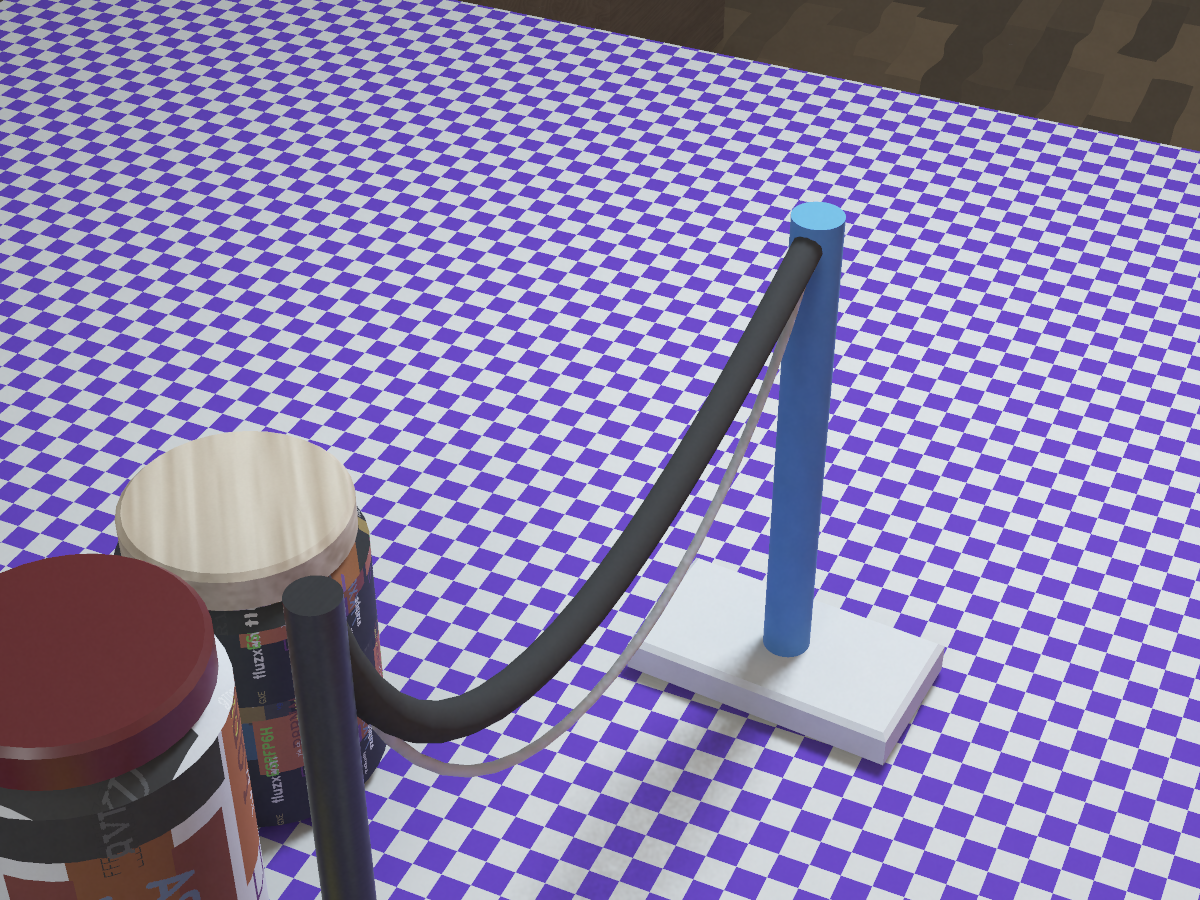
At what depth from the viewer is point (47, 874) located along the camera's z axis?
504 millimetres

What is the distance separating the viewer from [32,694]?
49.9cm

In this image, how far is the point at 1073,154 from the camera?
1.014 m

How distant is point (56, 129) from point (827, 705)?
0.565m

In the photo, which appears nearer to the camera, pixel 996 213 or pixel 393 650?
pixel 393 650

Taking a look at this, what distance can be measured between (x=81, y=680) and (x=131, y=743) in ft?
0.078

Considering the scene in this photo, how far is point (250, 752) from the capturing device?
63.1 centimetres

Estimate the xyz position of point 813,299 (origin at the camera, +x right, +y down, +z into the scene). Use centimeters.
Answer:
(6.5, -4.6, 61.0)

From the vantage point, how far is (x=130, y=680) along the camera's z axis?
1.648 feet

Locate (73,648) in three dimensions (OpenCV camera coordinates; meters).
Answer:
(-0.135, 0.051, 0.512)

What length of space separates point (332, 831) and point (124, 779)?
87 millimetres

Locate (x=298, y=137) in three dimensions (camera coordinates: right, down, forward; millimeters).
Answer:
(-155, -161, 1030)

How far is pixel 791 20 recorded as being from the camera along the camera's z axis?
273.9cm

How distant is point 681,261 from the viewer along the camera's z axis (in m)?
0.935

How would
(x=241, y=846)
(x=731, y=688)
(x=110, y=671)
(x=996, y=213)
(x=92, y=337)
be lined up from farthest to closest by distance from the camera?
1. (x=996, y=213)
2. (x=92, y=337)
3. (x=731, y=688)
4. (x=241, y=846)
5. (x=110, y=671)

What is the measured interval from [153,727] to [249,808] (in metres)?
0.065

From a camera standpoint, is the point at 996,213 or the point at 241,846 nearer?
the point at 241,846

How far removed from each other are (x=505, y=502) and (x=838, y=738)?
7.12 inches

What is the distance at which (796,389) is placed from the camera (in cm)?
63.2

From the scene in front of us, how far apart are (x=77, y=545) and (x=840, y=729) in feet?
1.001

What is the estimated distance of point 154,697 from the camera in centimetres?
49.8

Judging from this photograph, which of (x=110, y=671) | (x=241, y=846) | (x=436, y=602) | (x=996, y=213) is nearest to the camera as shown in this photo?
(x=110, y=671)
